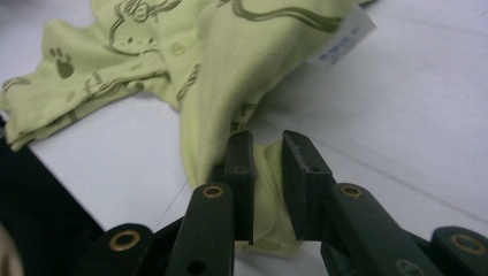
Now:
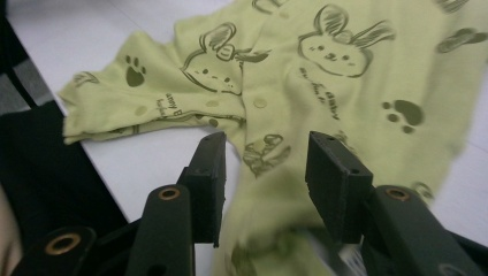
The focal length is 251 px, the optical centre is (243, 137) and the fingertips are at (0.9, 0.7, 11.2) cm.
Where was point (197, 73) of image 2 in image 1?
[123, 44]
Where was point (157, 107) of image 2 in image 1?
[84, 88]
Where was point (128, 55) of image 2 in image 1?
[51, 48]
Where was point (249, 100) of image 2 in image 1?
[167, 50]
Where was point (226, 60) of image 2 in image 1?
[143, 20]
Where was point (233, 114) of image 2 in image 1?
[155, 70]
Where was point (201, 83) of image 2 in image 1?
[124, 51]
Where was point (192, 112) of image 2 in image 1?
[117, 81]
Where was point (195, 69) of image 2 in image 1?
[120, 41]
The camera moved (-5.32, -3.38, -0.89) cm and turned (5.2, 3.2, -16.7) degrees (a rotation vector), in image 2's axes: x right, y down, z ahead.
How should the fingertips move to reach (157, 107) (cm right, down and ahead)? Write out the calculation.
Match in image 1: (84, 88)
Lens distortion: small
Corrected for the turn = (84, 88) rotated by (-5.2, -3.2, 16.7) degrees = (86, 64)
Disparity in x = 86 - 157 = -71 px
Pixels from centre = 86 - 243 = -157 px
Depth = (focal length * move right - pixels from centre * move ahead) / disparity = (251 * (-5.32) - (-157) * (-0.89)) / (-71) = (-1335.32 - 139.73) / (-71) = -1475.05 / (-71) = 20.8 cm
Right of the camera = (x - centre x) * depth / focal length = (157 - 243) * 20.8 / 251 = -7.1 cm
Down from the camera = (y - centre y) * depth / focal length = (107 - 137) * 20.8 / 251 = -2.5 cm
From the fingertips = (right, down, depth) - fingertips = (-7.1, -2.5, 20.8) - (0.9, 0.7, 11.2) = (-8.0, -3.2, 9.6) cm
Would closing now pinch that exact spot? no
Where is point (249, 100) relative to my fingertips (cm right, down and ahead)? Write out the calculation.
Match in image 1: (167, 50)
Lens distortion: small
Corrected for the turn = (167, 50) rotated by (-5.2, -3.2, 16.7) degrees = (179, 54)
Disparity in x = 179 - 249 = -70 px
Pixels from centre = 179 - 243 = -64 px
Depth = (focal length * move right - pixels from centre * move ahead) / disparity = (251 * (-5.32) - (-64) * (-0.89)) / (-70) = (-1335.32 - 56.96) / (-70) = -1392.28 / (-70) = 19.9 cm
Right of the camera = (x - centre x) * depth / focal length = (249 - 243) * 19.9 / 251 = 0.5 cm
Down from the camera = (y - centre y) * depth / focal length = (100 - 137) * 19.9 / 251 = -2.9 cm
From the fingertips = (right, down, depth) - fingertips = (0.5, -2.9, 19.9) - (0.9, 0.7, 11.2) = (-0.4, -3.6, 8.7) cm
Would closing now pinch that exact spot? no
